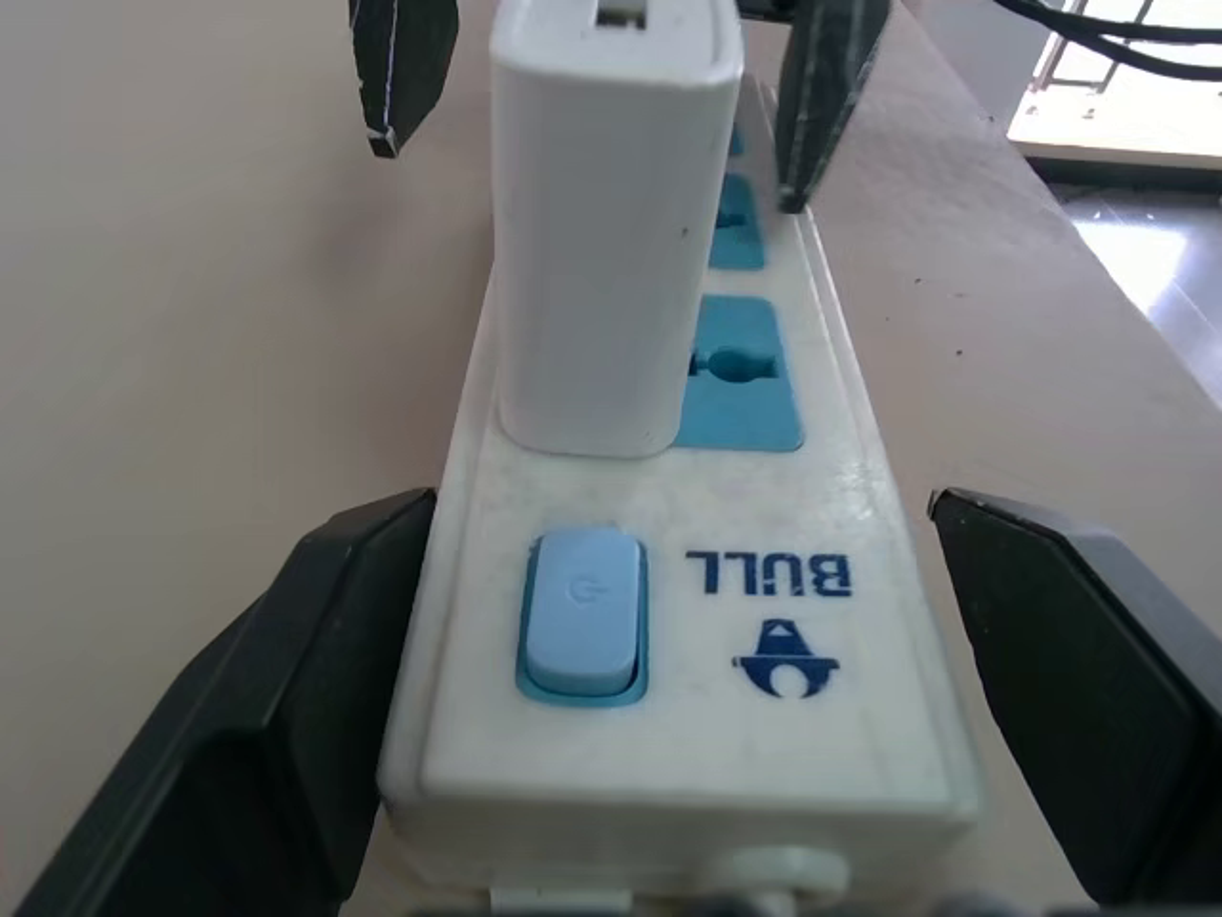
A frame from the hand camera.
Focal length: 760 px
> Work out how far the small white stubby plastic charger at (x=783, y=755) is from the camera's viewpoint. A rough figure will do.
7 centimetres
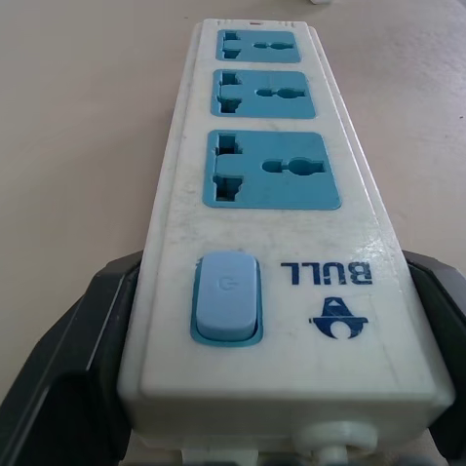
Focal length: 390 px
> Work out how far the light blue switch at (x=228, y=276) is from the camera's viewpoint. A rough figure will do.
7 centimetres
